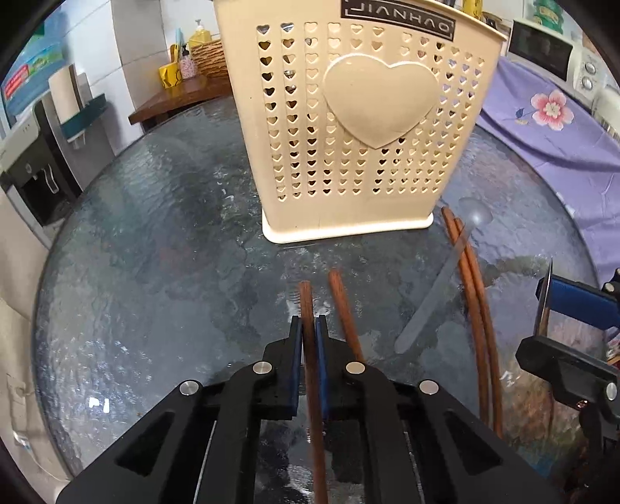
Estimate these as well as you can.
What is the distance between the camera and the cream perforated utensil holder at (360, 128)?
3.9in
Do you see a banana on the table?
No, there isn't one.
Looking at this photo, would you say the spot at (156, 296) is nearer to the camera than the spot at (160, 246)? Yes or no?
yes
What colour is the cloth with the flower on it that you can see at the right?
Purple
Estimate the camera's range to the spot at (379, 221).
6.4in
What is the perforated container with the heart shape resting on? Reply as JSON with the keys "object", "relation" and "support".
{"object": "perforated container", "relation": "on", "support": "round glass tabletop"}
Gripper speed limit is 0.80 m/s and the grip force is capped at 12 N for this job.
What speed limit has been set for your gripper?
0.80 m/s
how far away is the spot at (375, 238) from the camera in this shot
6.7in
